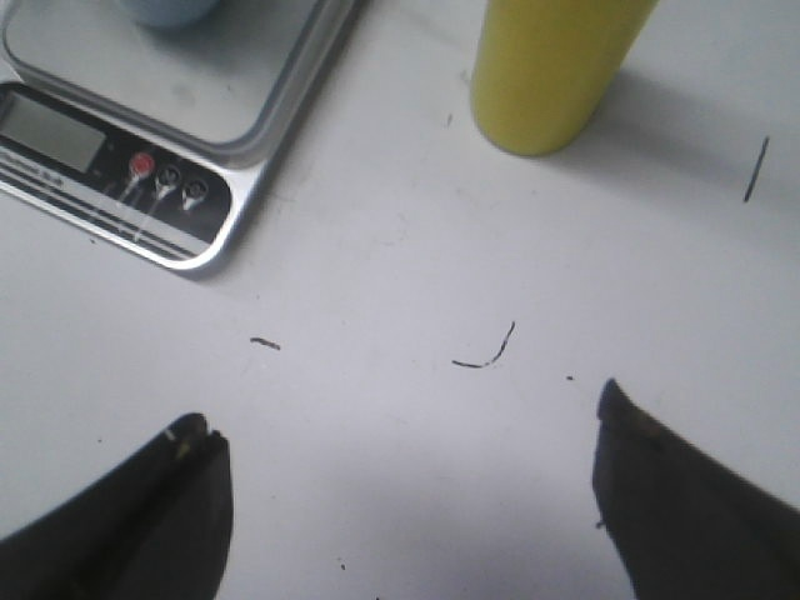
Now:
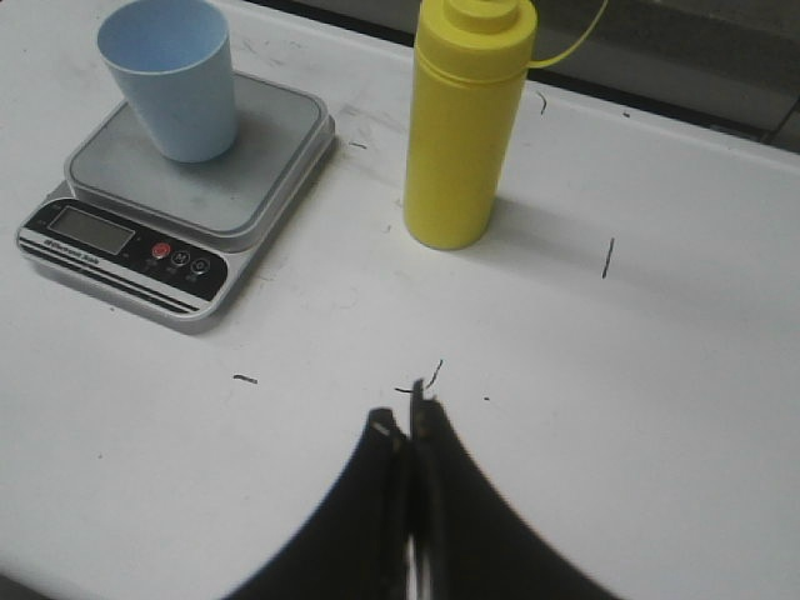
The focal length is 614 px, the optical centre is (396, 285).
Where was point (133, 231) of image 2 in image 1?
[102, 135]
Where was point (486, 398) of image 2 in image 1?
[569, 377]
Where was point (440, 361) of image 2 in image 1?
[512, 325]
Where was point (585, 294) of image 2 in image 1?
[717, 226]
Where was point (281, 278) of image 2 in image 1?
[306, 197]
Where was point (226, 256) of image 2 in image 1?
[229, 176]
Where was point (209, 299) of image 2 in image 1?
[210, 240]
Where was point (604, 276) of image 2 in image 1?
[746, 200]
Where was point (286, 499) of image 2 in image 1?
[319, 498]
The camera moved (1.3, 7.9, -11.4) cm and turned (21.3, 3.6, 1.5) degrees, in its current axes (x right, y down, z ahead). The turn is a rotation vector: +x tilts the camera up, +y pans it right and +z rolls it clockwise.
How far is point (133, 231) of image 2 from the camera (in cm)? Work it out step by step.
Same point in image 1: (102, 135)
Lens distortion: small
Corrected for the turn = (102, 135) rotated by (-21.3, -3.6, -1.5) degrees = (58, 374)
Shift in y = 374 - 231 = 143 px
Pixels from centre = 374 - 285 = 89 px
Depth = (focal length * move down - pixels from centre * move ahead) / shift = (614 * 7.9 - 89 * (-11.4)) / 143 = (4850.6 - (-1014.6)) / 143 = 5865.2 / 143 = 41.0 cm
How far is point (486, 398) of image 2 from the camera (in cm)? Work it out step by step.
Same point in image 1: (569, 377)
Lens distortion: small
Corrected for the turn = (569, 377) rotated by (-21.3, -3.6, -1.5) degrees = (554, 628)
Shift in y = 628 - 398 = 230 px
Pixels from centre = 628 - 285 = 343 px
Depth = (focal length * move down - pixels from centre * move ahead) / shift = (614 * 7.9 - 343 * (-11.4)) / 230 = (4850.6 - (-3910.2)) / 230 = 8760.8 / 230 = 38.1 cm
